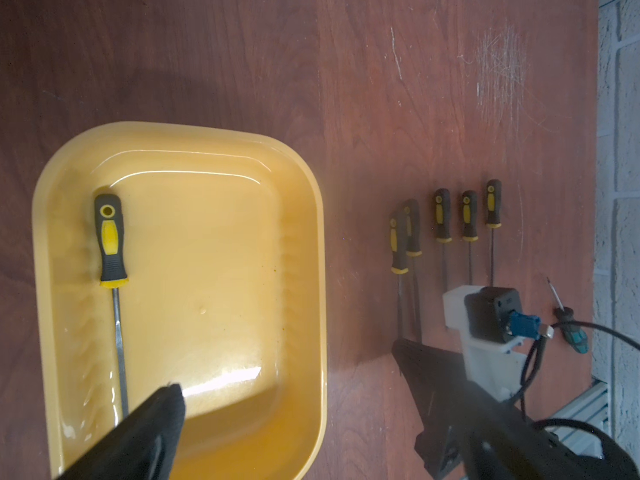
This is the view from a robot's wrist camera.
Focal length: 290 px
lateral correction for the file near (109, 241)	left
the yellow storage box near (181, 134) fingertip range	0.16 m
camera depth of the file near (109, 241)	0.20 m
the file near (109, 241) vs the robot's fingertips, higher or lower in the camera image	higher
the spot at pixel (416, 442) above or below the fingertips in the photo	below
